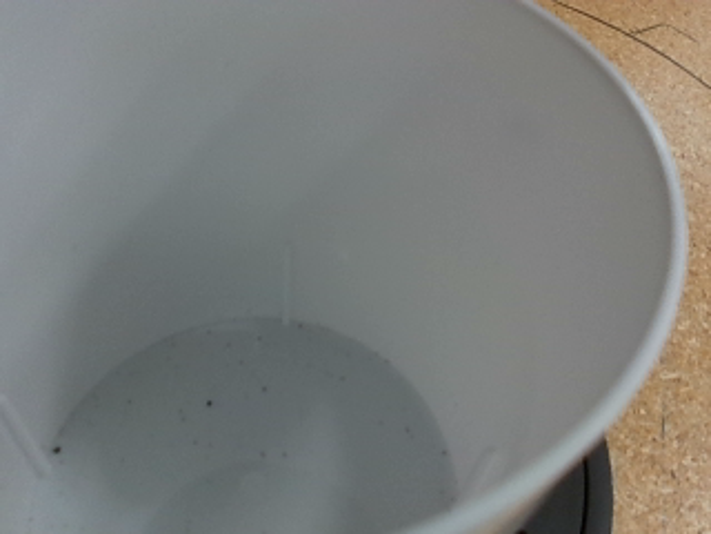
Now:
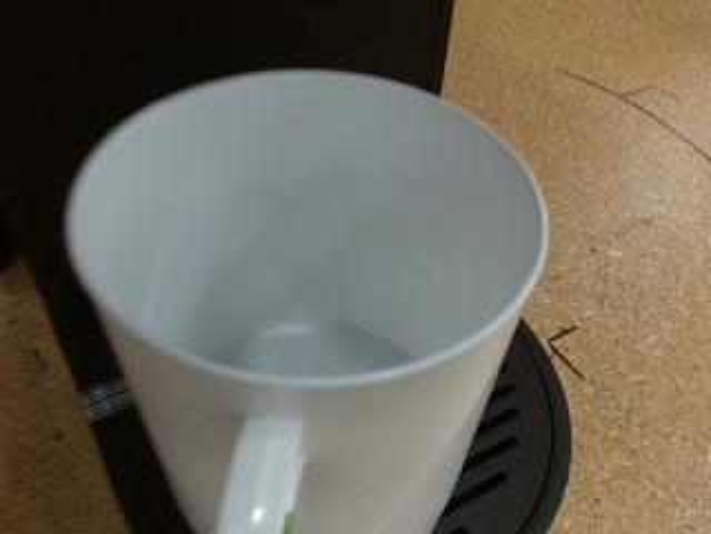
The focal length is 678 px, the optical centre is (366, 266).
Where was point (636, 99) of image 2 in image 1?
[647, 37]
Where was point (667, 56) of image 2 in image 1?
out of view
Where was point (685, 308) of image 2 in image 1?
out of view
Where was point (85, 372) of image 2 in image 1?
out of view
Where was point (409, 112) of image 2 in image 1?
out of view
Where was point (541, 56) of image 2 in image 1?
out of view
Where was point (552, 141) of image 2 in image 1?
hidden
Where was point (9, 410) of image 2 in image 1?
out of view
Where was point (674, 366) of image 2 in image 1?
out of view
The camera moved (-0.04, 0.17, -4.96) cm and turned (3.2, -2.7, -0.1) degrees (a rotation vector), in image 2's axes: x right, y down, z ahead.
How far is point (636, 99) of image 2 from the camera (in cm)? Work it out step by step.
Same point in image 1: (647, 37)
Lens distortion: small
Without the rotation = (647, 37) rotated by (-3.2, 2.7, 0.1) degrees = (680, 75)
Parallax in x = 680 − 636 = 44 px
Pixels from centre = 680 − 366 = 314 px
Depth = (focal length × move right − pixels from centre × move ahead) ÷ parallax = (678 × (-0.04) − 314 × (-4.96)) ÷ 44 = (-27.12 − (-1557.44)) ÷ 44 = 1530.32 ÷ 44 = 34.8 cm
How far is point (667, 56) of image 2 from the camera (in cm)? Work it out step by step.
Same point in image 1: out of view, so can't triangulate
Depth ≈ 37.9 cm
